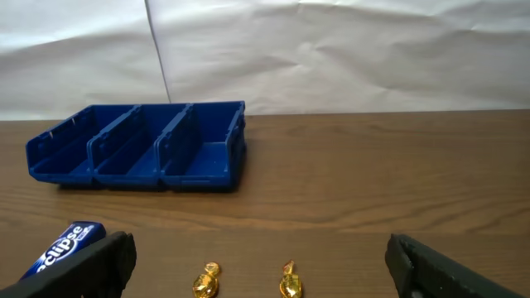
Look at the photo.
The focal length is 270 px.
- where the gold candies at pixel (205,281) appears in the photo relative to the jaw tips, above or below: below
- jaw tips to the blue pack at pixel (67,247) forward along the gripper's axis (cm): 12
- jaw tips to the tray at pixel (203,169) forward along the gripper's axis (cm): 29
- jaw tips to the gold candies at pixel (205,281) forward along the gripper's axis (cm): 9
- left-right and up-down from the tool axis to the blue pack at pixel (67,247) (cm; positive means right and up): -21, -15
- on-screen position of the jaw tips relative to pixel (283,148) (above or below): below
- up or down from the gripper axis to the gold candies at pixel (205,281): down
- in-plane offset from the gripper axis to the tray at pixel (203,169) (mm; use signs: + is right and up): -102, -156
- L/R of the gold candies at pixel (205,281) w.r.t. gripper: left
